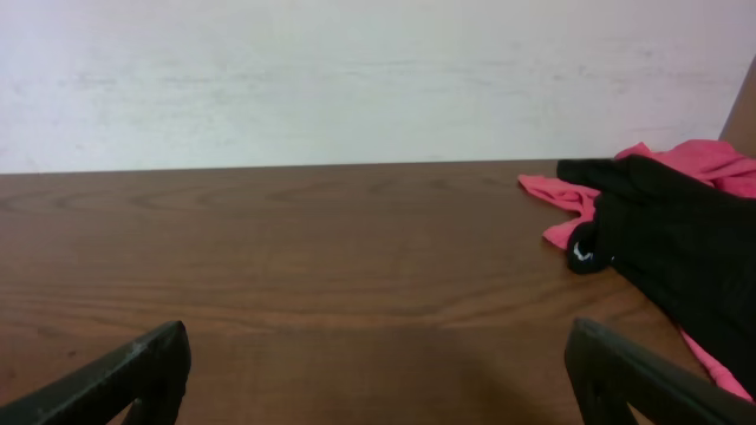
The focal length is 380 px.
Is the gripper to the left of the dark fabric at (670,230) in the image? (yes/no) -> yes
Depth to the dark fabric at (670,230), please. Answer in cm. -> approx. 37.3 centimeters
